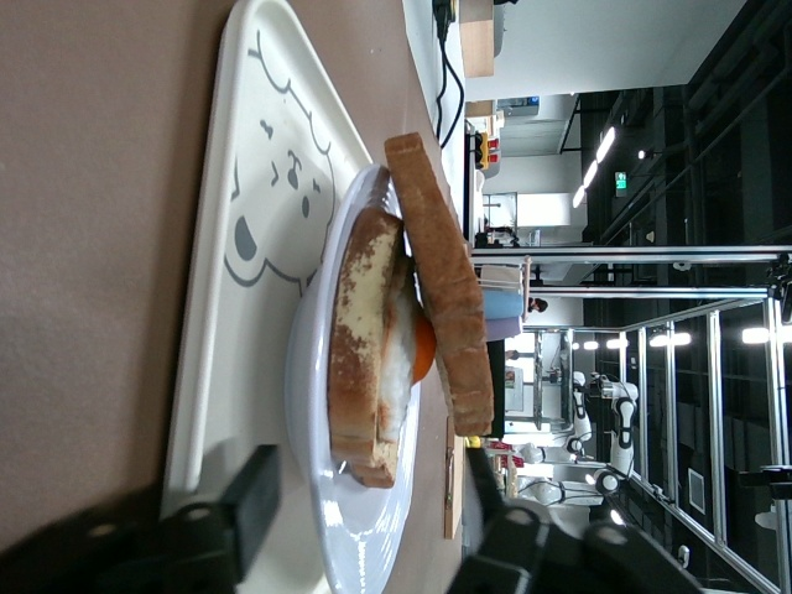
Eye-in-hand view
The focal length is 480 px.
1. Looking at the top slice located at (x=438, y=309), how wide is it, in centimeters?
2.1 cm.
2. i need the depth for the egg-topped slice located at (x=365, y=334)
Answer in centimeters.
17.5 cm.
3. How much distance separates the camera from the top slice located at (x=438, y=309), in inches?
7.0 in.
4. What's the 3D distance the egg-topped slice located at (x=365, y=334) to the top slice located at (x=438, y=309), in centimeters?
2.8 cm.
